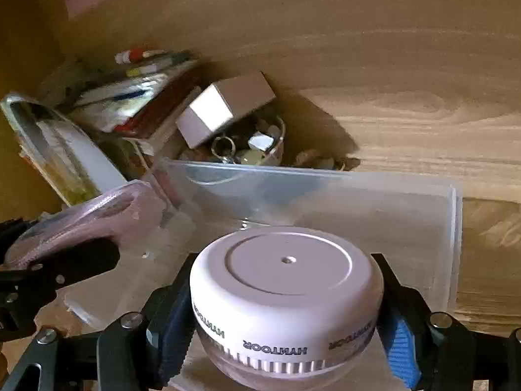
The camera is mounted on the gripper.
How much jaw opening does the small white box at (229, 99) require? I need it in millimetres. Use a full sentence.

To grasp the small white box at (229, 99), the gripper must open about 37 mm.

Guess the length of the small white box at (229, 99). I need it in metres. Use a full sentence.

At full length, the small white box at (229, 99) measures close to 0.096 m.

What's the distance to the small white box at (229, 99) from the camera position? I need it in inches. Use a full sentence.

Relative to the camera, the small white box at (229, 99) sits at a depth of 9.7 in.

